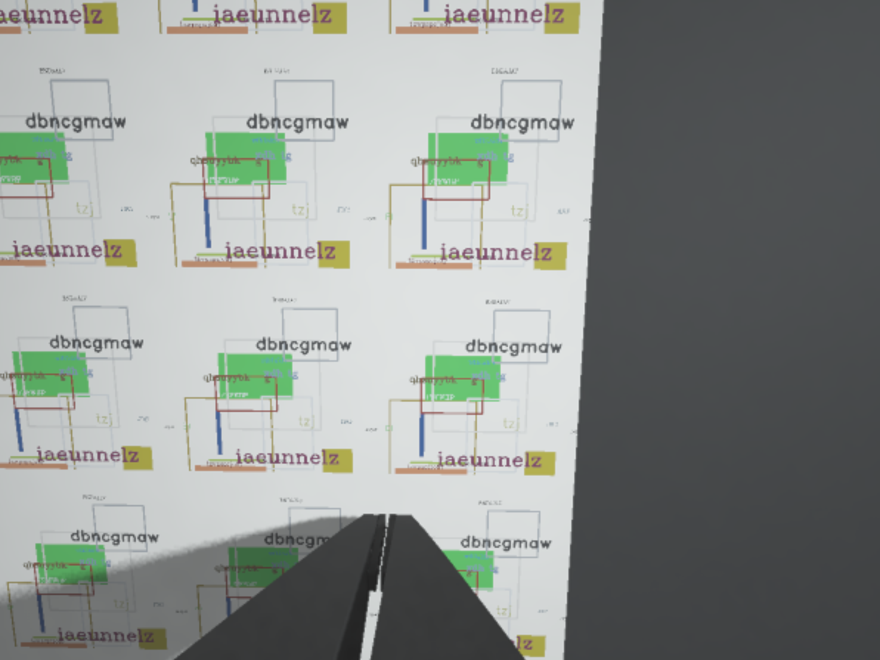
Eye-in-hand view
shift to point the gripper at the sheet of paper located at (253, 313) = 0.042 metres to the left, then 0.063 metres up
left-right and up-down from the tool axis to the spot at (369, 315) = 0.006 metres to the left, then 0.063 metres up
gripper translation to the spot at (581, 588) = 0.064 metres to the right, then 0.029 metres down, then 0.011 metres forward
Tool tip up/down in camera frame to the spot at (499, 160) = up
lateral correction for the spot at (499, 160) = right
fingers to the sheet of paper located at (253, 313) forward along the gripper's pointing direction = 0.009 metres
